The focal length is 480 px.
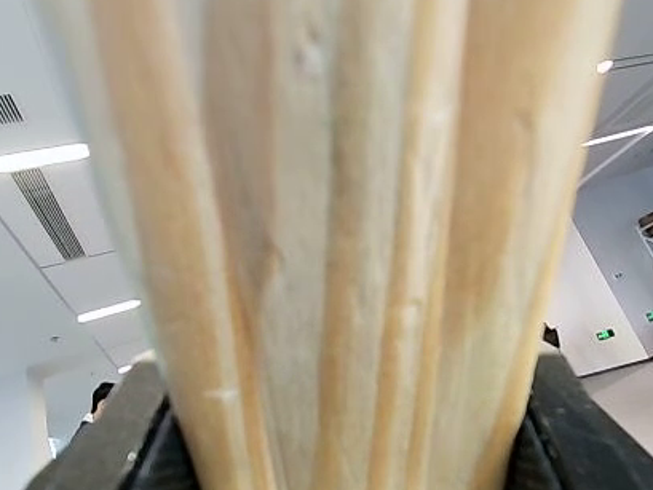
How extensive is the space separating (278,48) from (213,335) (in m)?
0.033

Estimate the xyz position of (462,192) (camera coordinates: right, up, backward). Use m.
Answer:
(0.016, 0.006, -0.057)

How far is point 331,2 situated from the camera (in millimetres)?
49

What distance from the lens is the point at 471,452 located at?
6.4 cm

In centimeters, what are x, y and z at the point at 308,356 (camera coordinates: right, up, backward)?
(-0.2, -1.4, -6.1)

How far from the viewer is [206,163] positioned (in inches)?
2.20

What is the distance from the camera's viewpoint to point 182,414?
0.207 feet

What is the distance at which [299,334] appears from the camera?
6.0 centimetres

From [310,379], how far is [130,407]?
2.6 cm

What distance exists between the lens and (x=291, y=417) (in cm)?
6.3

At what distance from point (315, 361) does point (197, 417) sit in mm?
18

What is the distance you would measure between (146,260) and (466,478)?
52mm

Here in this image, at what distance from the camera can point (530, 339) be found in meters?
0.061

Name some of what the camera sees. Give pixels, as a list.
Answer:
- green exit sign (604,335)

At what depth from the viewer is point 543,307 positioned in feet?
0.198
